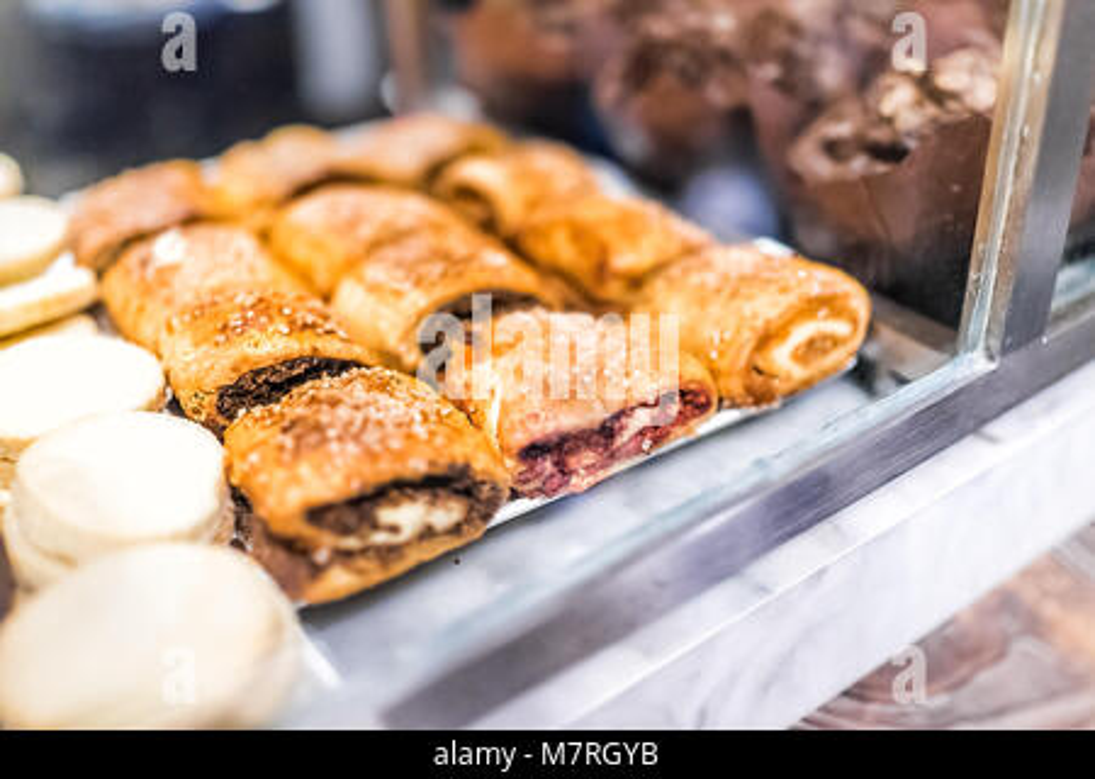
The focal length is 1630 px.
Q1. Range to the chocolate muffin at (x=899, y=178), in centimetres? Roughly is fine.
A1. Its depth is about 52 cm.

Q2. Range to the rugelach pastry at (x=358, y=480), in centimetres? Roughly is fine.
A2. Its depth is about 43 cm.

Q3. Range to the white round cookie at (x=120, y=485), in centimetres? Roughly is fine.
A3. Its depth is about 43 cm.

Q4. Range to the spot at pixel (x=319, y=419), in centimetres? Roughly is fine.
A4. Its depth is about 44 cm.

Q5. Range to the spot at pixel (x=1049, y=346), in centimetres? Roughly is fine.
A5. Its depth is about 51 cm.

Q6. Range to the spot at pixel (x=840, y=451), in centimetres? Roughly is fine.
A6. Its depth is about 45 cm.

